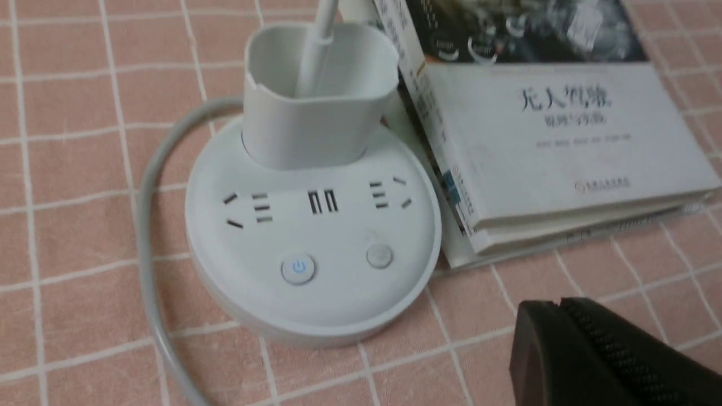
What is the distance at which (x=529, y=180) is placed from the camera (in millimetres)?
293

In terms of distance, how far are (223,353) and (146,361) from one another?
0.114 ft

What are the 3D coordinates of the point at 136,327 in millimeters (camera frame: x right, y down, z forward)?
(-108, 57, 245)

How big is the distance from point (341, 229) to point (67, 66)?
0.191 meters

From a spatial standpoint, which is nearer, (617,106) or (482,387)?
(482,387)

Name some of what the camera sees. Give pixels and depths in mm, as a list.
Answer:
- power button (298, 268): 244 mm

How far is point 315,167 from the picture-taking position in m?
0.272

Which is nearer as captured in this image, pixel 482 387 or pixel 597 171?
pixel 482 387

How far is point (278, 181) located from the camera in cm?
26.4

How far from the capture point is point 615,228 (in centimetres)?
33.3

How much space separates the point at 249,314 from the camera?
23.5 cm

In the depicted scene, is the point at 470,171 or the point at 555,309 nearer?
the point at 555,309

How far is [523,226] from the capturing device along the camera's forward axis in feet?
0.955

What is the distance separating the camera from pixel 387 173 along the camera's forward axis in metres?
0.285

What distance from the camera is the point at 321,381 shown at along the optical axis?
0.254 metres

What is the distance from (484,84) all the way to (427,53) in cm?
4.1

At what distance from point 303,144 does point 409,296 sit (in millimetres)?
93

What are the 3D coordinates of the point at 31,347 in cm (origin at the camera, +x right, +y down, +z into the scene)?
(-15.1, 6.3, 23.2)
